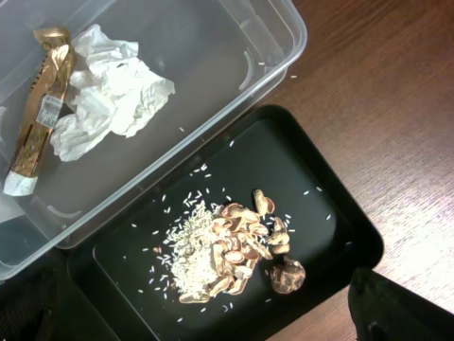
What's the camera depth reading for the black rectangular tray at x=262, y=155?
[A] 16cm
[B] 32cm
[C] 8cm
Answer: B
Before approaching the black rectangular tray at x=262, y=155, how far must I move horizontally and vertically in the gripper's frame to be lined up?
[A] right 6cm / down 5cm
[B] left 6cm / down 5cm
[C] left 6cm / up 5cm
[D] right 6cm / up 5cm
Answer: A
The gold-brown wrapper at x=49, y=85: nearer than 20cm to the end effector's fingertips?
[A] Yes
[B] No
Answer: B
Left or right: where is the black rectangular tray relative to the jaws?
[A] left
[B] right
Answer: B
